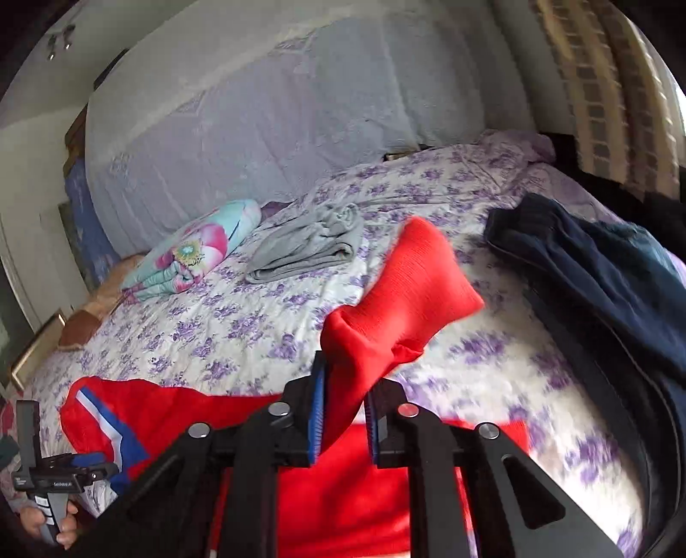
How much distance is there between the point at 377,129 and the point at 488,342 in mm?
695

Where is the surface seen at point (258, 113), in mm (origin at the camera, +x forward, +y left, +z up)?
(717, 294, 613)

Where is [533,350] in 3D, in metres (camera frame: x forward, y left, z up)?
(0.196, -0.175, -0.054)

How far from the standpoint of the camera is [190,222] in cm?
88.4

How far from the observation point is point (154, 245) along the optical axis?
101.1 centimetres

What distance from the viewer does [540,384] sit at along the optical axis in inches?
6.51

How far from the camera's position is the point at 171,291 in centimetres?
61.4

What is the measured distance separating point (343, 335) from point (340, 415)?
3.4cm

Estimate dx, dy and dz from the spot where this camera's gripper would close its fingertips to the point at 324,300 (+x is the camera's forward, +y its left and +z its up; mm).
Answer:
(250, 31, 26)

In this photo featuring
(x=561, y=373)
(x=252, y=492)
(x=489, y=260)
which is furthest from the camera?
(x=489, y=260)

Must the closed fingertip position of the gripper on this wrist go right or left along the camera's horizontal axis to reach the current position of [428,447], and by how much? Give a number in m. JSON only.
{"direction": "right", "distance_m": 0.021}

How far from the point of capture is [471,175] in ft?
1.995

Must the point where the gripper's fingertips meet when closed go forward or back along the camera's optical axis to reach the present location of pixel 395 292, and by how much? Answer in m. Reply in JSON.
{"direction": "back", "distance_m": 0.022}

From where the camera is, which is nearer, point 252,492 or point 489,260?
point 252,492

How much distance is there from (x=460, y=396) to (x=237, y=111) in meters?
1.007

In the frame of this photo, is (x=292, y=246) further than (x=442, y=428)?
Yes

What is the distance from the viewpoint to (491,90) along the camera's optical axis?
0.550 m

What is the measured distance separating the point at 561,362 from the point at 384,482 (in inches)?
7.13

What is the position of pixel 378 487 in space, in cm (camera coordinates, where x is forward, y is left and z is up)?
(14.4, -2.3, -13.2)

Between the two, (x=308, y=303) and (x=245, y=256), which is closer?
(x=308, y=303)

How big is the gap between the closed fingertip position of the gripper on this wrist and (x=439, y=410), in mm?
113

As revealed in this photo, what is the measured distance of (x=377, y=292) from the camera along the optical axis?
0.109 meters

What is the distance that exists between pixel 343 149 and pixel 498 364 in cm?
74.9

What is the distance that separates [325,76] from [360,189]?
40.6 cm

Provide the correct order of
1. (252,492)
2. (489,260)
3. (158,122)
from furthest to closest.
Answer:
1. (158,122)
2. (489,260)
3. (252,492)

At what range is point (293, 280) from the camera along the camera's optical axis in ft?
1.551

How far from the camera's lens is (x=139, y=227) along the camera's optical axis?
945 mm
